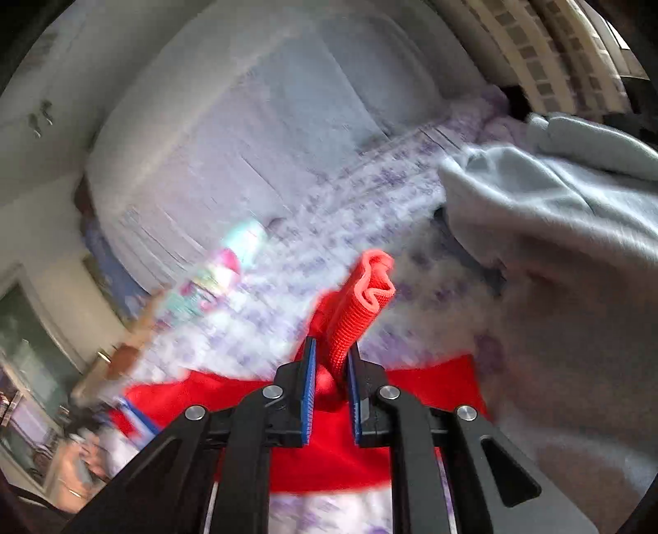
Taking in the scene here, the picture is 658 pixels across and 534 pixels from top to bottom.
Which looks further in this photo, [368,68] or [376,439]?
[368,68]

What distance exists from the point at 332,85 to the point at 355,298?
806 mm

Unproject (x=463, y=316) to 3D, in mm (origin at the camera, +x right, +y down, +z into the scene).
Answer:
(108, 30, 185)

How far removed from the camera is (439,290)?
0.23 metres

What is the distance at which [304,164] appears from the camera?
2.621 feet

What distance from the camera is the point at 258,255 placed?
0.82m

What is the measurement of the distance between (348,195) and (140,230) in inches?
41.74

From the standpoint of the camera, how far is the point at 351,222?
54.4cm

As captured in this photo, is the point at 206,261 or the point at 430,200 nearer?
the point at 430,200

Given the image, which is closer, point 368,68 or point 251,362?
point 251,362

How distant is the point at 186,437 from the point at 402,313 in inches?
8.43

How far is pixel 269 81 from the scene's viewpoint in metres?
0.66

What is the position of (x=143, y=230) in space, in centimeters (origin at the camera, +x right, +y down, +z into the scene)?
(-94.0, -24.7, 100.3)

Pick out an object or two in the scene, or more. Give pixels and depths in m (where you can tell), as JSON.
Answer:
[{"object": "pale blue-grey garment", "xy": [555, 230]}, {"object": "red pants", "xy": [432, 390], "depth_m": 0.148}]

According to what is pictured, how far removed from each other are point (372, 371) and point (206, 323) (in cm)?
55.8

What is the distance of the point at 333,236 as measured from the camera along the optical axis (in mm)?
538

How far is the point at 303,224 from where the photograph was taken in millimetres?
756

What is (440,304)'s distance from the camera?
0.21 meters
